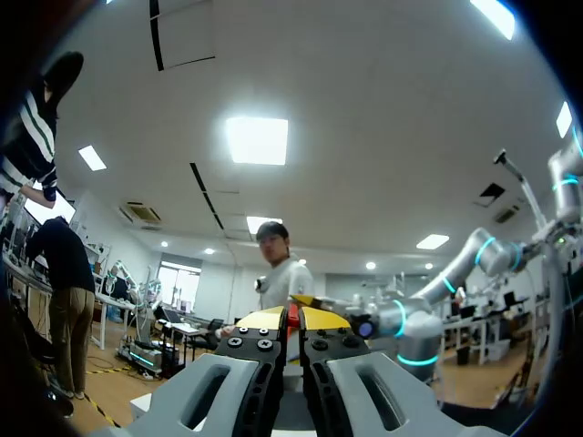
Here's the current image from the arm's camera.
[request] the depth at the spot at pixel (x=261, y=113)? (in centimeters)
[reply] approximately 152.5 centimeters
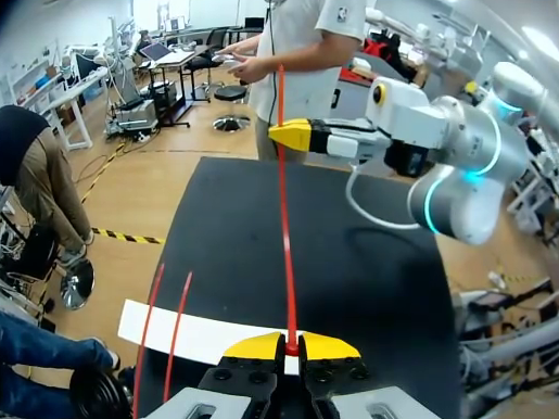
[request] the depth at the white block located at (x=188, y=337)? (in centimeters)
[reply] approximately 25.7 centimeters
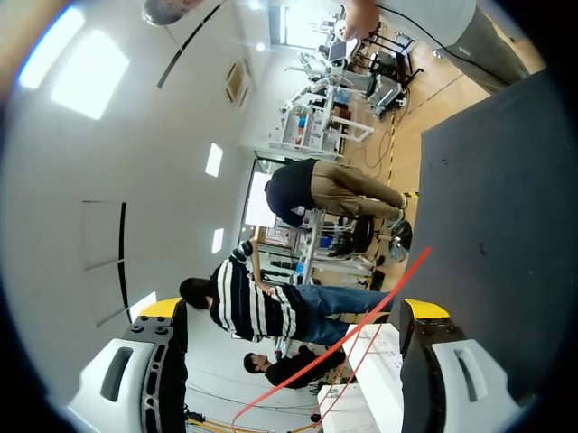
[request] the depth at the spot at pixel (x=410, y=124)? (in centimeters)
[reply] approximately 147.8 centimeters
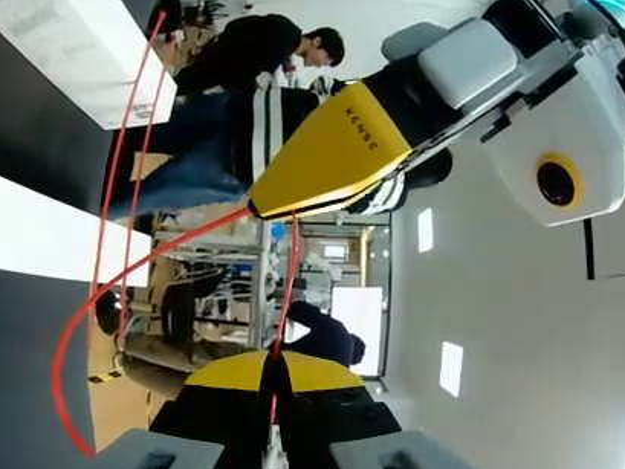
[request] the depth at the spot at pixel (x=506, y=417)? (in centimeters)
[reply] approximately 190.9 centimeters
